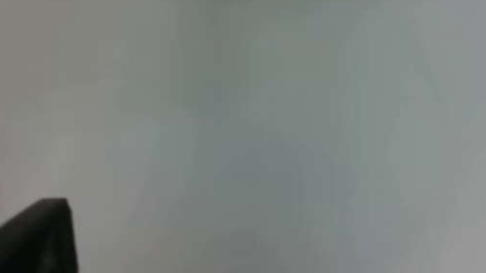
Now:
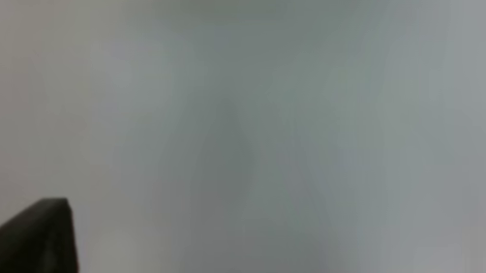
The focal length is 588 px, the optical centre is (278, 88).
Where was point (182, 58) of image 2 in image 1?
[171, 125]
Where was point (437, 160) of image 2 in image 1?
[432, 236]
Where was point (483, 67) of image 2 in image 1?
[482, 134]
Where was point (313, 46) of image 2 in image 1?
[306, 112]
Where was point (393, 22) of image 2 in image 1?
[390, 84]
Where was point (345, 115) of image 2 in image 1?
[339, 188]
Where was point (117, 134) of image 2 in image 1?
[105, 210]
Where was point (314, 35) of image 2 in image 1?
[308, 99]
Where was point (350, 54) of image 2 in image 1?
[345, 120]
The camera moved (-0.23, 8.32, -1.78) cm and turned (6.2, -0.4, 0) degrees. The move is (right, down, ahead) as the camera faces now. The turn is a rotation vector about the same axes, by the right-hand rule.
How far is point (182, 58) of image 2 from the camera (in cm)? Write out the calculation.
Match in image 1: (171, 125)
Lens distortion: small
With the camera's turn undone = (171, 125) rotated by (-6.2, 0.4, 0) degrees = (174, 189)
Parallax in y = 189 - 58 = 131 px
Pixels from centre = 189 - 88 = 101 px
Depth = (focal length * move down - pixels from centre * move ahead) / parallax = (588 * 8.32 - 101 * (-1.78)) / 131 = (4892.16 - (-179.78)) / 131 = 5071.94 / 131 = 38.7 cm
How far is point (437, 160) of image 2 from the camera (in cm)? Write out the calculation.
Match in image 1: (432, 236)
Lens distortion: small
With the camera's turn undone = (432, 236) rotated by (-6.2, 0.4, 0) degrees = (442, 306)
Parallax in y = 306 - 160 = 146 px
Pixels from centre = 306 - 88 = 218 px
Depth = (focal length * move down - pixels from centre * move ahead) / parallax = (588 * 8.32 - 218 * (-1.78)) / 146 = (4892.16 - (-388.04)) / 146 = 5280.2 / 146 = 36.2 cm
